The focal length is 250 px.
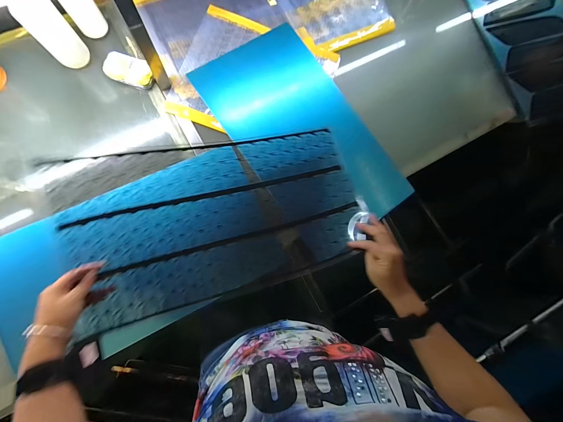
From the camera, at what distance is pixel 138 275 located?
495 millimetres

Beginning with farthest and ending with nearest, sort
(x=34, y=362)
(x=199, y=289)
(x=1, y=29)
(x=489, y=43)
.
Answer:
(x=489, y=43) → (x=1, y=29) → (x=199, y=289) → (x=34, y=362)

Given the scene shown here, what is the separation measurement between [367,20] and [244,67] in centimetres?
39.1

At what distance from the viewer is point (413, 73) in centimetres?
104.9

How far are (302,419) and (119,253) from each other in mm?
438

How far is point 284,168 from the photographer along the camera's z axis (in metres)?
0.614

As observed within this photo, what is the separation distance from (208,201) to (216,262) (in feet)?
0.445

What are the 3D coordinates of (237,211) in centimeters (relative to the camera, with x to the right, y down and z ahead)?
(-9.9, 0.1, 56.6)

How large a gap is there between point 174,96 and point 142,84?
0.251 ft

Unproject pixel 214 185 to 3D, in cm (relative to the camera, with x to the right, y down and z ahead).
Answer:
(-15.1, -5.7, 56.2)

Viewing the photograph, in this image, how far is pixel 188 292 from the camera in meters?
0.522

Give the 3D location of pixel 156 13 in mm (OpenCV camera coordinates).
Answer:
(-335, -533, 673)

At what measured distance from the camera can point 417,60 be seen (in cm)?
103.0

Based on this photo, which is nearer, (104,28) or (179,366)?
(104,28)

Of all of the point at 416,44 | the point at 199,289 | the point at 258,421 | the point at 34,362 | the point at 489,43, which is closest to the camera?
the point at 258,421

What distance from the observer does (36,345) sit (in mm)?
361

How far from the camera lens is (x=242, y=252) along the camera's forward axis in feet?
1.825

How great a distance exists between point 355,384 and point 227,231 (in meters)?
0.388

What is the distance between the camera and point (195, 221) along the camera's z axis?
54.5 centimetres

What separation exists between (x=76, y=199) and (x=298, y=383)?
442 mm

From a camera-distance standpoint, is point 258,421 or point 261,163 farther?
point 261,163

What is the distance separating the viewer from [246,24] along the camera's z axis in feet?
2.282

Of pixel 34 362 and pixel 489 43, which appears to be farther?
pixel 489 43
